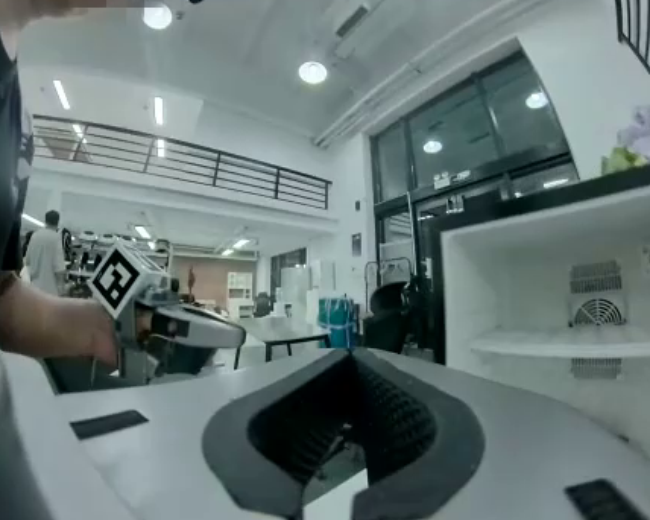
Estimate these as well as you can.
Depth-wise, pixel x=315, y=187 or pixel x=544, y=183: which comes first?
Pixel x=544, y=183

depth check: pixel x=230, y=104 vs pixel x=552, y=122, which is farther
Pixel x=230, y=104

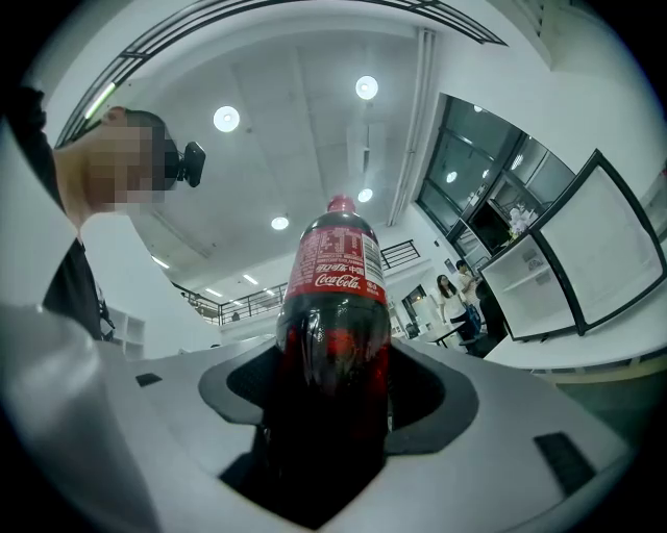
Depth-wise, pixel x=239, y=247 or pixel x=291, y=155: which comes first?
Pixel x=291, y=155

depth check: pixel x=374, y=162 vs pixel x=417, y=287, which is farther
Pixel x=417, y=287

